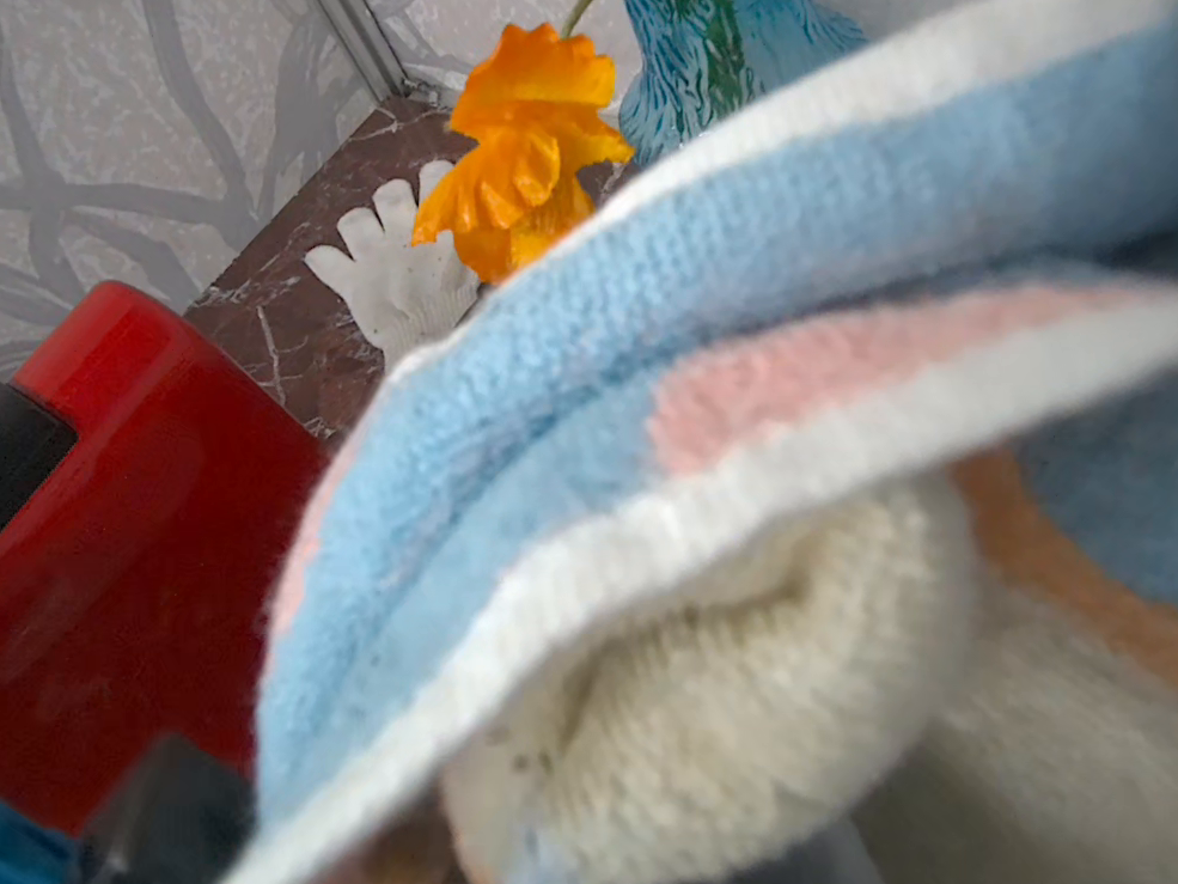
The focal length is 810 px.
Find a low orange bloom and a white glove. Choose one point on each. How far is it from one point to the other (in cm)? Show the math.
Low orange bloom: at (513, 200), depth: about 18.7 cm
White glove: at (409, 290), depth: about 57.1 cm
Offset across the image: about 9.3 cm
Depth offset = 57.1 - 18.7 = 38.4 cm
Distance = sqrt(offset across the image^2 + depth offset^2) = sqrt(9.3^2 + 38.4^2) = 39.5 cm
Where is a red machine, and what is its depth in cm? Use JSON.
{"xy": [26, 619], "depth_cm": 28.7}
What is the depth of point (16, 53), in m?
0.59
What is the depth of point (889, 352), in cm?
5.7
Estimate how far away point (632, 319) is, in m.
0.06
